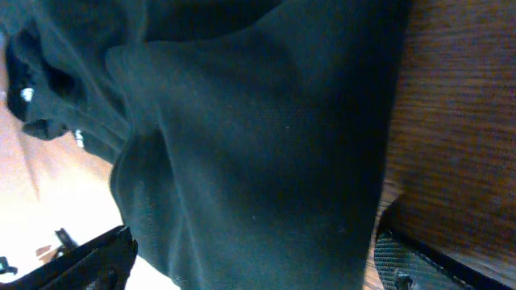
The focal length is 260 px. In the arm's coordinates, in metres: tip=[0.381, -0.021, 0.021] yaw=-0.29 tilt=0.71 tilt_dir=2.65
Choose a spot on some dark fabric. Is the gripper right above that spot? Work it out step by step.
Dark fabric: at (226, 93)
Spot straight below the gripper: (271, 227)
Error right in the picture ≈ -0.026 m
Error up in the picture ≈ 0.050 m
Picture right, in the arm's axes = (cos(yaw), sin(yaw)) = (cos(-0.29), sin(-0.29)) = (0.958, -0.286)
Picture up, in the arm's axes = (-sin(yaw), cos(yaw)) = (0.286, 0.958)
Move = error right × picture right + error up × picture up = -0.026 × (0.958, -0.286) + 0.050 × (0.286, 0.958) = (-0.011, 0.055) m
Goal = tip + move = (0.381, -0.021) + (-0.011, 0.055) = (0.370, 0.034) m
Distance to move = √((-0.011)² + 0.055²) = 0.056 m
Lined up (within 0.02 m)? 0.056 ≥ 0.02, so no
